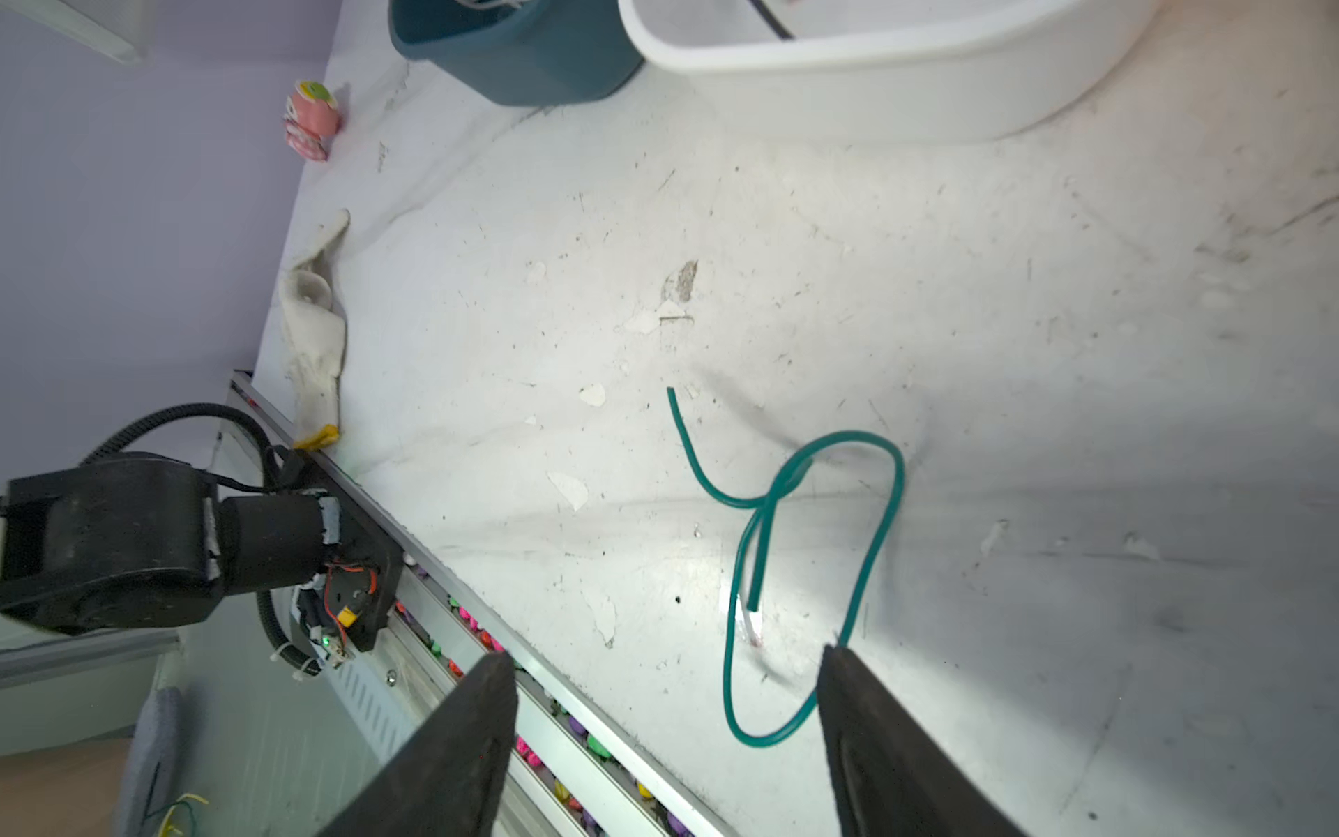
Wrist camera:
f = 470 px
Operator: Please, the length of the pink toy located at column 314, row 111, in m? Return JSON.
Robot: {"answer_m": 0.061}
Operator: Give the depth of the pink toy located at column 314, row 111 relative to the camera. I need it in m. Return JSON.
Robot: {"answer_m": 0.424}
